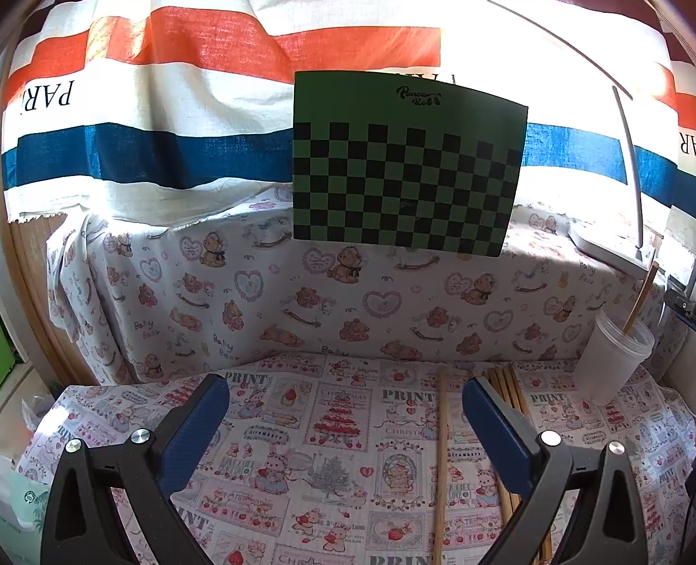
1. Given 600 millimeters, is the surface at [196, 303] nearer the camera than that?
yes
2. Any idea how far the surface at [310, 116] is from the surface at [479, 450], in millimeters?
303 millimeters
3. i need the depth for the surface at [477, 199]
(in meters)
0.193 meters
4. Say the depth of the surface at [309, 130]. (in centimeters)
17.5 centimeters
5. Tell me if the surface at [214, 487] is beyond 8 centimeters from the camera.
yes
